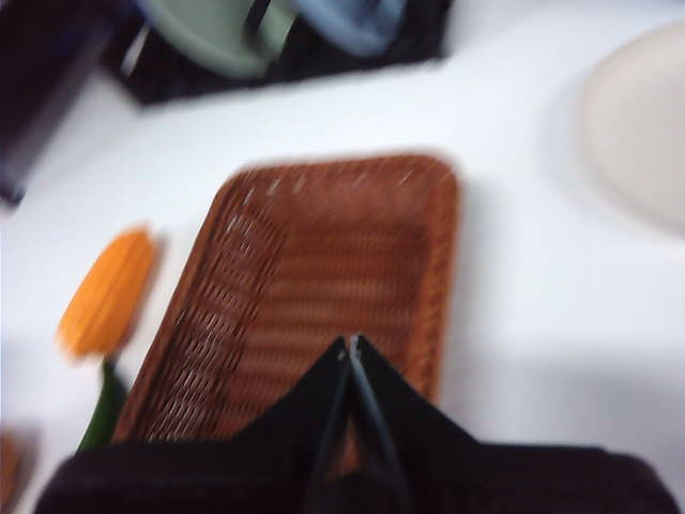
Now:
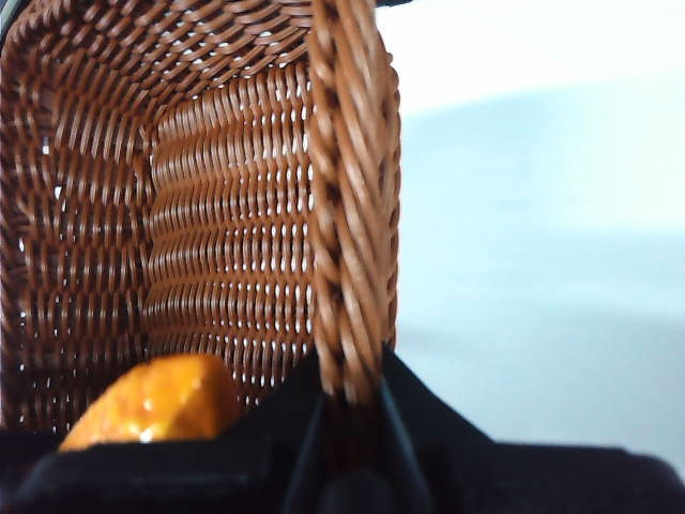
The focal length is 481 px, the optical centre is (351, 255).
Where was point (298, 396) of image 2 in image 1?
on the gripper
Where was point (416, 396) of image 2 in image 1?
on the gripper
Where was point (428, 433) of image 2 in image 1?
on the gripper
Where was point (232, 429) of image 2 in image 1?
on the gripper
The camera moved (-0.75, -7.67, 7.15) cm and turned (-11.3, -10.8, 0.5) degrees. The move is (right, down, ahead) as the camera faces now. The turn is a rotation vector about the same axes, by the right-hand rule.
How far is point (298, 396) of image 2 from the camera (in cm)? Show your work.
In image 1: it moves with the camera, so can't triangulate
Depth ≈ 9.5 cm
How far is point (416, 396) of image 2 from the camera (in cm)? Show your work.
In image 1: it moves with the camera, so can't triangulate
Depth ≈ 9.6 cm
